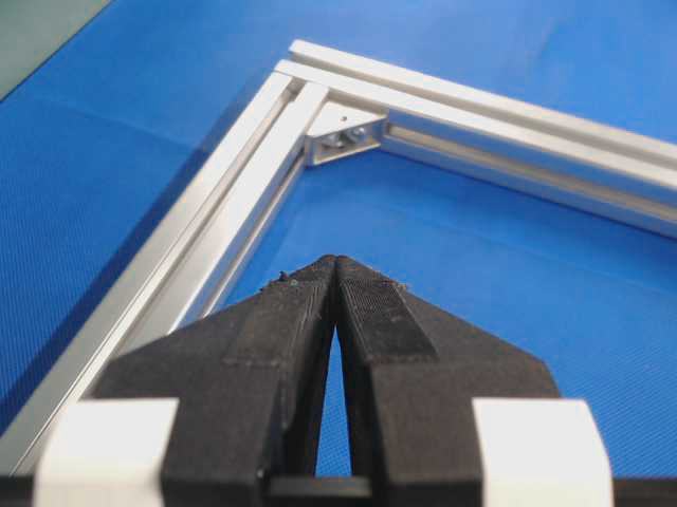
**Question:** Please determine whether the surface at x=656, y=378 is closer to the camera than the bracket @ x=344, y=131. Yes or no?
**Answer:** Yes

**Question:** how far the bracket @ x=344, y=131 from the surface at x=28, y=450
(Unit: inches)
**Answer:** About 7 inches

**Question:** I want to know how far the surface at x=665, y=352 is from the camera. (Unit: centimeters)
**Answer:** About 26 centimeters

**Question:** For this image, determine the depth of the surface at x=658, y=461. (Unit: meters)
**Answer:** About 0.23 meters

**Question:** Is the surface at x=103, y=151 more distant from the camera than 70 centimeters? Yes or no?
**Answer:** No

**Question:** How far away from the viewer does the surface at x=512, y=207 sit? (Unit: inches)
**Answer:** About 12 inches

